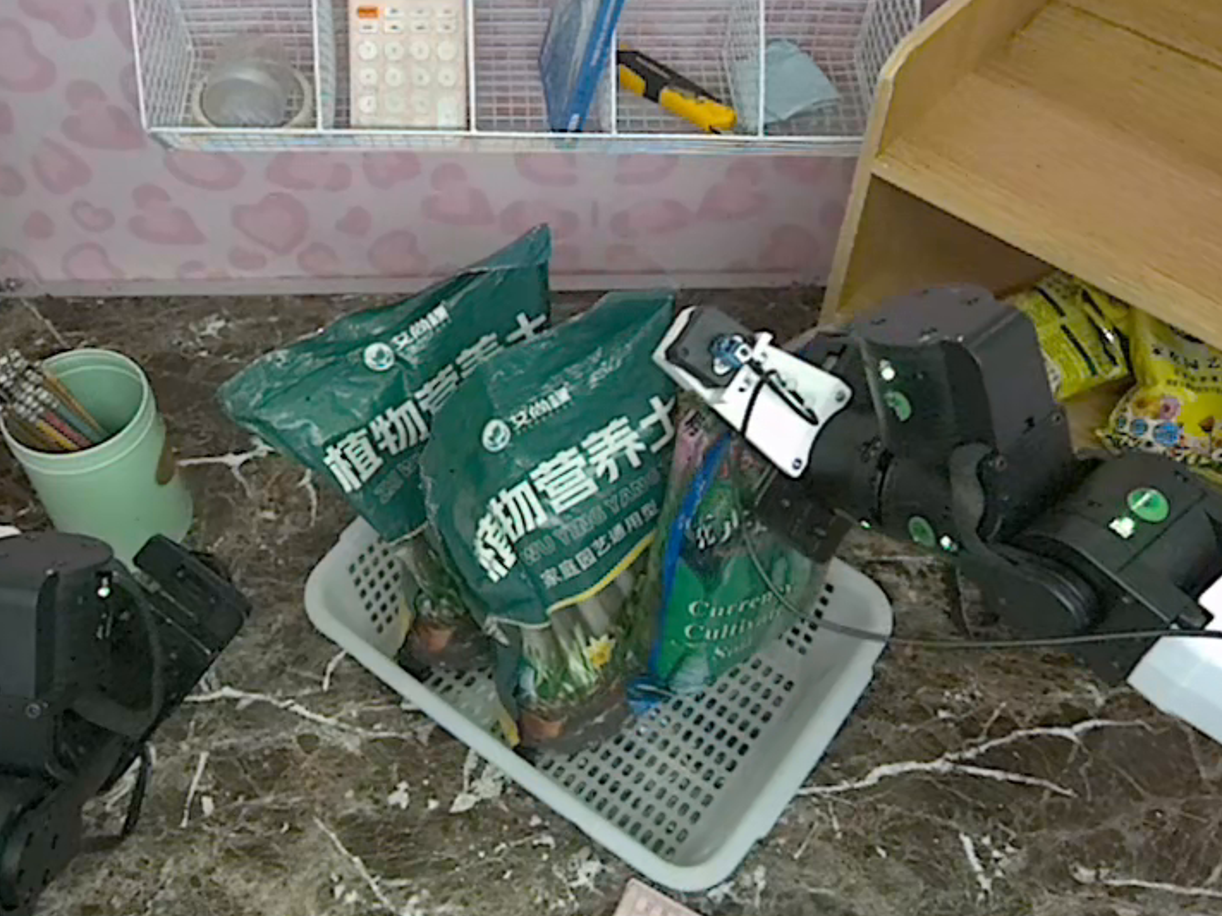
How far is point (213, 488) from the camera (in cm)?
108.9
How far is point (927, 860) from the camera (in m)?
0.881
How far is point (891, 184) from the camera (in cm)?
86.3
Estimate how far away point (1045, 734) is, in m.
0.940
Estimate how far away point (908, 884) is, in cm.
87.5
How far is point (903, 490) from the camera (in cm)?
58.1
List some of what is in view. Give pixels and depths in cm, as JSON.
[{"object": "clear glass bowl", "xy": [227, 97], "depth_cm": 98.4}, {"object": "white orange calculator", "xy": [406, 12], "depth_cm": 95.5}, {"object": "blue book", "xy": [590, 0], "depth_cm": 88.1}, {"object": "yellow utility knife", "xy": [678, 93], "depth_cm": 98.6}]
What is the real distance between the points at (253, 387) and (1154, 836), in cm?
68.6
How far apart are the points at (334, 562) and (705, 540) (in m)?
0.301
